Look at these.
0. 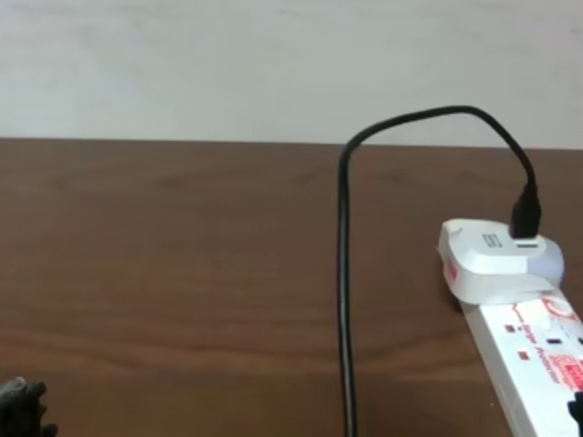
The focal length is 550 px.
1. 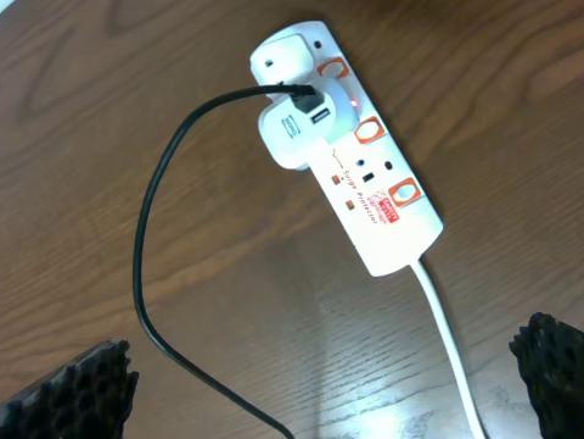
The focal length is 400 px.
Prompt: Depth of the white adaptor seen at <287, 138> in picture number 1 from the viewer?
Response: 27.7 cm

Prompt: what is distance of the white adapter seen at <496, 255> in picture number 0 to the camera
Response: 32.6 cm

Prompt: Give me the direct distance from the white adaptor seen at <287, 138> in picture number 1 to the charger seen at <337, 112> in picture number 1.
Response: 3.9 cm

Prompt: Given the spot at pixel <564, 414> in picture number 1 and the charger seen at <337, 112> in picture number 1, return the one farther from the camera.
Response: the charger seen at <337, 112> in picture number 1

